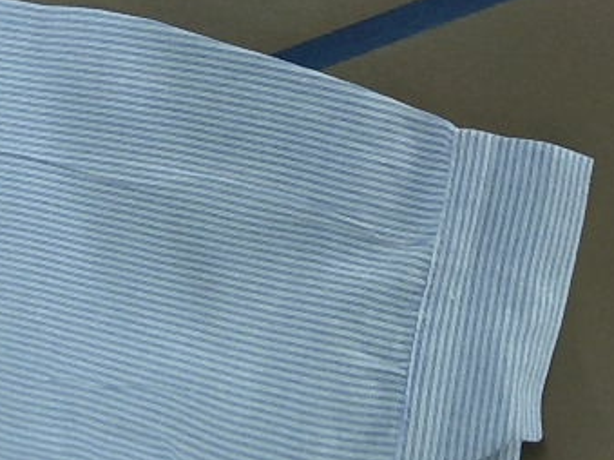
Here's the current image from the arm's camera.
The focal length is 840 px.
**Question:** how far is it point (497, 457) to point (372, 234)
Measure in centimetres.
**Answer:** 7.4

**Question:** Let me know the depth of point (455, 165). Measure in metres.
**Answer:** 0.246

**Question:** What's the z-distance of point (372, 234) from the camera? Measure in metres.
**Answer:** 0.251

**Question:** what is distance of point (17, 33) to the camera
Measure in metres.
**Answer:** 0.279

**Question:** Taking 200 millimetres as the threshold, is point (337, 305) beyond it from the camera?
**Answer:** Yep.

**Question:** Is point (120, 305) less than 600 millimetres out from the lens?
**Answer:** Yep.

